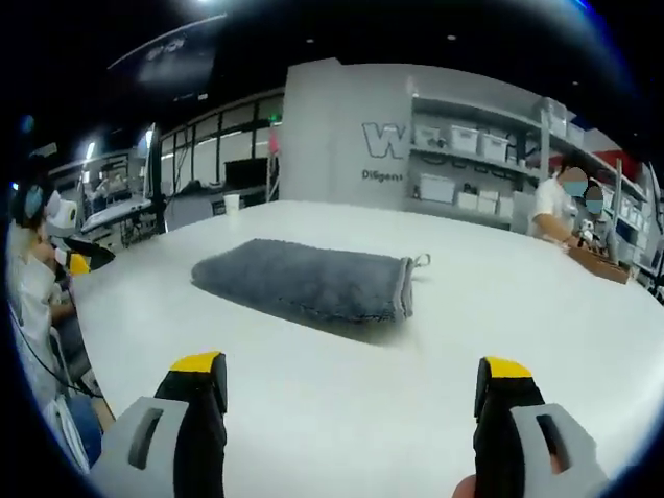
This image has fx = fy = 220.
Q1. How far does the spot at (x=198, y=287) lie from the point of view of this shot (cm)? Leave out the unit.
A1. 31.8

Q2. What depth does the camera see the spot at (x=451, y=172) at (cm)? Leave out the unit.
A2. 230.3

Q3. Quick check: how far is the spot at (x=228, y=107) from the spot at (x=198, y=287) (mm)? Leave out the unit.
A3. 4368

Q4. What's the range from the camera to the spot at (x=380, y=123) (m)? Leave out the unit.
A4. 2.424

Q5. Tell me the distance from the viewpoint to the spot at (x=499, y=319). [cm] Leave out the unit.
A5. 24.6

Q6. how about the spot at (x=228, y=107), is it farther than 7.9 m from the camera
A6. No.

